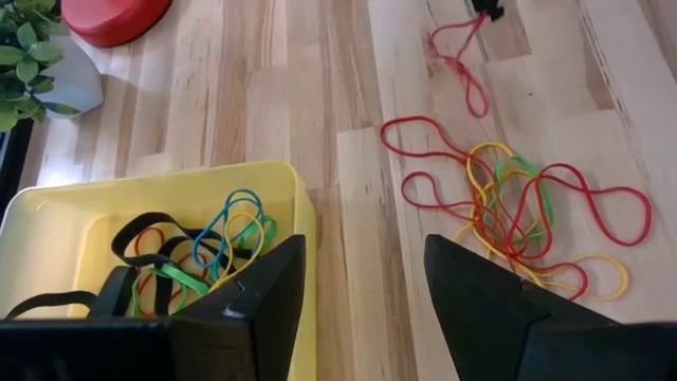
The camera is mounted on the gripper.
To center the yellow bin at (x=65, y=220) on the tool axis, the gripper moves 27.0 cm to the left and 7.7 cm down.
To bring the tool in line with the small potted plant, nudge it left.
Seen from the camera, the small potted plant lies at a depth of 31.0 cm.
